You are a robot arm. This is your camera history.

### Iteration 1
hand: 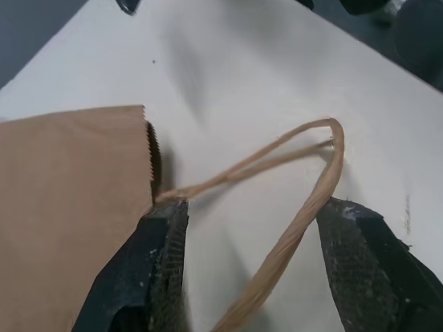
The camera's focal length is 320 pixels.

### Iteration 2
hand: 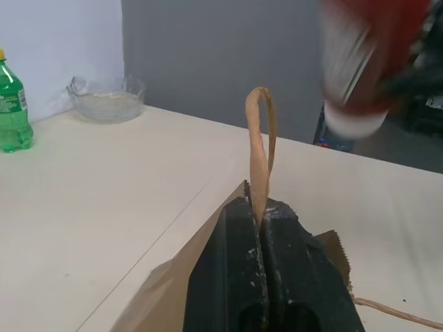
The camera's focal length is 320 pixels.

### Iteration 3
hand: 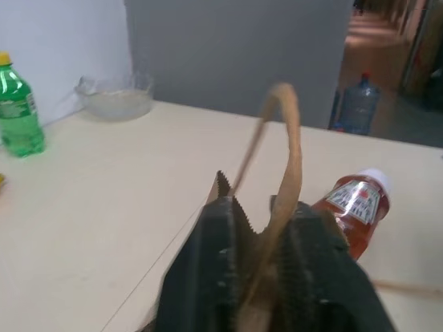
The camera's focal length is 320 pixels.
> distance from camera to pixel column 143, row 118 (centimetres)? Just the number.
70.2
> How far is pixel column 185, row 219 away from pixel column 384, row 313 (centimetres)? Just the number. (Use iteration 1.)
5.5
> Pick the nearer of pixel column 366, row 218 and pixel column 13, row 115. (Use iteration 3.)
pixel column 366, row 218
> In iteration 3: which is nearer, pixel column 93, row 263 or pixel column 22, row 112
pixel column 93, row 263
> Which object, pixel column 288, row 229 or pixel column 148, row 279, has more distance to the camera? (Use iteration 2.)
pixel column 148, row 279
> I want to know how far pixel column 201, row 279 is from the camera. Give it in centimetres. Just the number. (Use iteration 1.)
14.2
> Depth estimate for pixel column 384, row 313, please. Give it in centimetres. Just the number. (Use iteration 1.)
6.1
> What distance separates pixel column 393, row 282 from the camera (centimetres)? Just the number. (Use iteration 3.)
31.7
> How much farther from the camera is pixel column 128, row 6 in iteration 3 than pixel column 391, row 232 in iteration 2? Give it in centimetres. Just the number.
35.4
